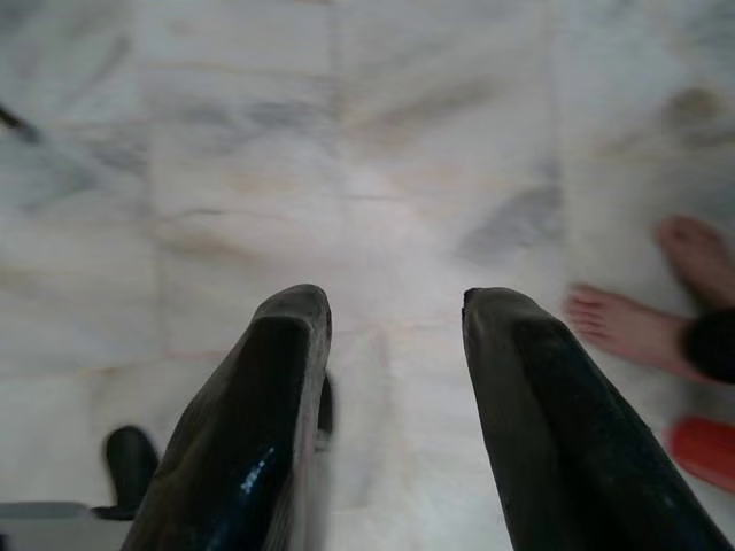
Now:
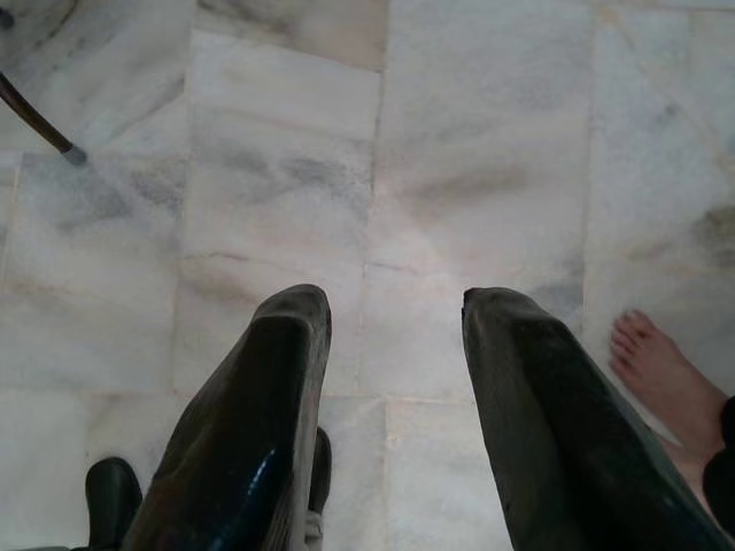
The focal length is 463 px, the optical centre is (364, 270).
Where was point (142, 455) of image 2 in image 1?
[150, 421]
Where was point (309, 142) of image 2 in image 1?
[267, 85]
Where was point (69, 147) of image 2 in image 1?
[20, 125]
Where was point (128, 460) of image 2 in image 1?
[140, 427]
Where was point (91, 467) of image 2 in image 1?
[105, 439]
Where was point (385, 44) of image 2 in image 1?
out of view
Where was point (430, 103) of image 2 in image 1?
[383, 28]
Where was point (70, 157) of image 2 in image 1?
[22, 136]
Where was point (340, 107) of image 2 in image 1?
[293, 45]
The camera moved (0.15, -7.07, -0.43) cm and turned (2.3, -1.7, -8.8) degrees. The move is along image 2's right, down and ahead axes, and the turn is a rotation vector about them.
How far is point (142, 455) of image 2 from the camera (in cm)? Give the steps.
Match in image 1: (150, 421)
Lens distortion: small
Corrected for the turn = (150, 421) rotated by (-2.3, 1.7, 8.8) degrees = (142, 406)
Parallax in y = 406 - 455 = -49 px
Pixels from centre = 406 - 270 = 136 px
Depth = (focal length * move down - pixels from centre * move ahead) / parallax = (463 * (-7.07) - 136 * (-0.43)) / (-49) = (-3273.41 - (-58.48)) / (-49) = -3214.93 / (-49) = 65.6 cm
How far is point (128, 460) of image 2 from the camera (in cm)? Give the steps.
Match in image 1: (140, 427)
Lens distortion: small
Corrected for the turn = (140, 427) rotated by (-2.3, 1.7, 8.8) degrees = (131, 410)
Parallax in y = 410 - 460 = -50 px
Pixels from centre = 410 - 270 = 140 px
Depth = (focal length * move down - pixels from centre * move ahead) / parallax = (463 * (-7.07) - 140 * (-0.43)) / (-50) = (-3273.41 - (-60.2)) / (-50) = -3213.21 / (-50) = 64.3 cm
